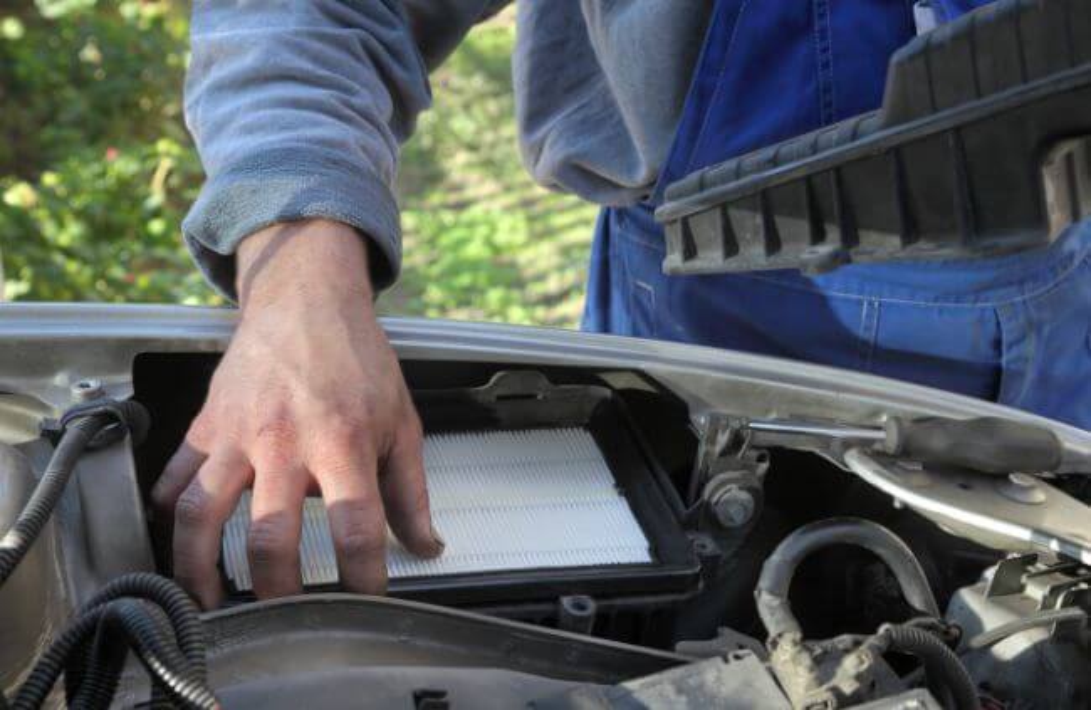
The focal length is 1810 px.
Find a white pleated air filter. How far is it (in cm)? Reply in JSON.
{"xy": [489, 512], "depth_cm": 88.5}
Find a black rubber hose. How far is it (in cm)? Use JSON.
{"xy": [829, 537], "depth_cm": 84.9}
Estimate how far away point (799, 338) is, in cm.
108.9
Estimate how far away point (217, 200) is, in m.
0.921
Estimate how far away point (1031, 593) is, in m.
0.848
